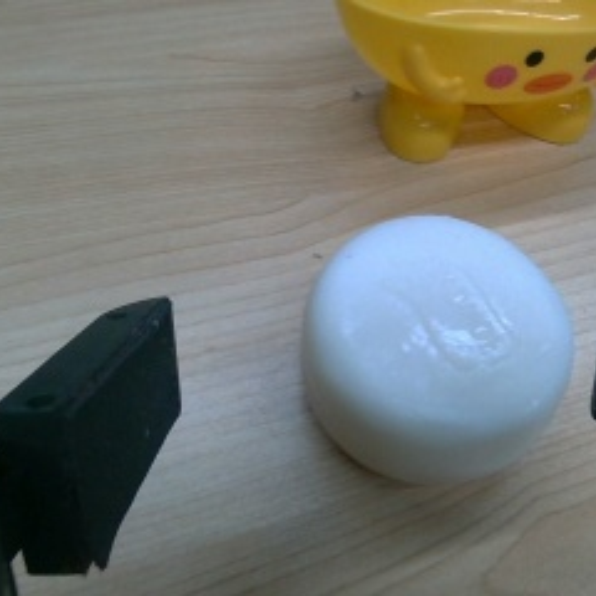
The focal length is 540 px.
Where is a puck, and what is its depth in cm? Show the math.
Position in the image: (438, 346)
Edges: (304, 350), (572, 350)
Span in pixels = 572 − 304 = 268 px
Physical span ≈ 6.1 cm
Depth = focal length × physical span / span in pixels = 540 × 6.1 / 268 = 12.3 cm
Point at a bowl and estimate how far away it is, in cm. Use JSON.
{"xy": [502, 48], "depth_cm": 16.1}
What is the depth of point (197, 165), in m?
0.195
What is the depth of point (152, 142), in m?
0.199
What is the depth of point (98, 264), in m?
0.168
